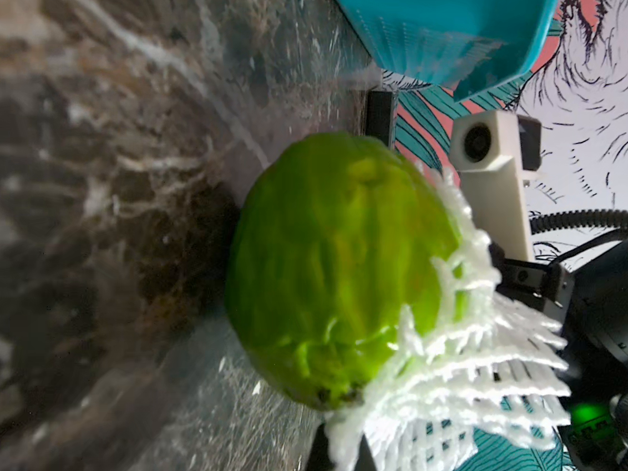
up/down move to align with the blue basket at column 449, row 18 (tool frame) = 9 centimetres up
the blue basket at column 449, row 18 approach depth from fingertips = 15 centimetres
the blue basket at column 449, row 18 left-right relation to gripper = right
